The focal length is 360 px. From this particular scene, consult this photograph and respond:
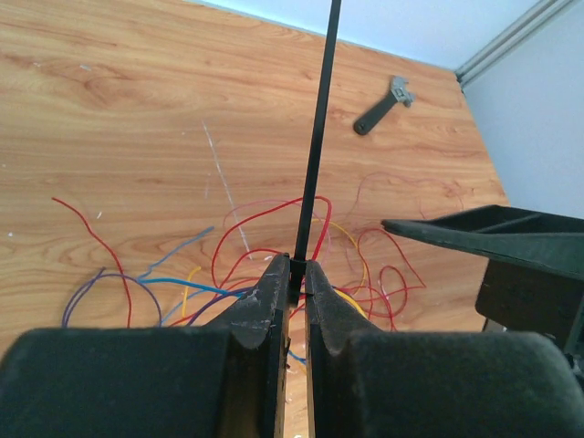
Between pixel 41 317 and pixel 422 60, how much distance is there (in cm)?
76.8

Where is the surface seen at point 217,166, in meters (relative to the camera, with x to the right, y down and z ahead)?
(-0.088, -0.061, 0.393)

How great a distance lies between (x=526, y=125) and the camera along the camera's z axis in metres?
0.696

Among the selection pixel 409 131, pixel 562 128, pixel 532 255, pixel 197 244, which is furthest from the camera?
pixel 562 128

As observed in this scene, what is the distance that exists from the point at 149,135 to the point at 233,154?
0.091 m

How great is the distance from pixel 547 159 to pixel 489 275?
2.013 feet

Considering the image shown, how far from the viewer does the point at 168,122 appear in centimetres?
38.3

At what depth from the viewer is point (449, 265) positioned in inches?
20.51

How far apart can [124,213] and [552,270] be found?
1.057 feet

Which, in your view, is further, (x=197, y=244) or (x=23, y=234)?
(x=197, y=244)

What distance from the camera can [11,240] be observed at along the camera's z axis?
0.278 metres

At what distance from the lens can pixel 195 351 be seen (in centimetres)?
3.7

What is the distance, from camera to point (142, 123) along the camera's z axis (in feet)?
1.208

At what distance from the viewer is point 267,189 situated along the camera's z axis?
0.414 meters

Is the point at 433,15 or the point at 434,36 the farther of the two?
the point at 434,36

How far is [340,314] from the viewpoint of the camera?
89mm

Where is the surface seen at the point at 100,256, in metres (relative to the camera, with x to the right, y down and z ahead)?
(-0.169, 0.030, 0.305)
